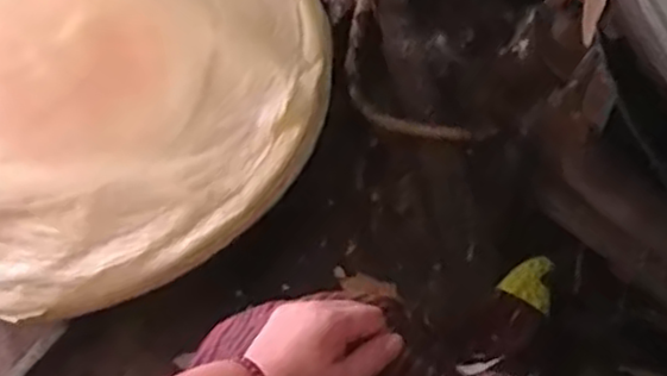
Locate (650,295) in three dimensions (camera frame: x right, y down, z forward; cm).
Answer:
(42.3, 14.3, 103.3)

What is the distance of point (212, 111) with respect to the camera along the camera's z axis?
109.8 centimetres

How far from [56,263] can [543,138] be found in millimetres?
626

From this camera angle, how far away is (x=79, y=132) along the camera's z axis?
1066 mm

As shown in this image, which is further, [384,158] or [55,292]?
[384,158]

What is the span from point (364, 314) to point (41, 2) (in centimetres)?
78.1

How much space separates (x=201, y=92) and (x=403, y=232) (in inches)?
18.44

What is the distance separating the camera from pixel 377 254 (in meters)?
1.365

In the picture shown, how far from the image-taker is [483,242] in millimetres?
1265

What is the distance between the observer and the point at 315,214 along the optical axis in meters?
1.338

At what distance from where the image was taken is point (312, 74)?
1092 mm

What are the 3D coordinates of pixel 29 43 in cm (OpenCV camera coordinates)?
(-41.9, -20.2, 118.6)

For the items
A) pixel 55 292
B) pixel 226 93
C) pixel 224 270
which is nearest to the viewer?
pixel 55 292

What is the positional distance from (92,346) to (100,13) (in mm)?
486

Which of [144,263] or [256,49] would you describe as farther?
[256,49]

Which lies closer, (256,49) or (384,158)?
(256,49)

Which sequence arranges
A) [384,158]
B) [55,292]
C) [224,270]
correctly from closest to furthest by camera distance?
[55,292], [224,270], [384,158]

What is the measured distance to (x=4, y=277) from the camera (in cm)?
101.6

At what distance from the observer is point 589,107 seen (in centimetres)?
97.2

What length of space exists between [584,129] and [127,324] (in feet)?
2.412

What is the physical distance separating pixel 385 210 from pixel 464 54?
37.5 cm

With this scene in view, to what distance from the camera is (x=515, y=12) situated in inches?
62.45

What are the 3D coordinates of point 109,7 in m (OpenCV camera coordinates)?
(-0.312, -0.256, 1.190)
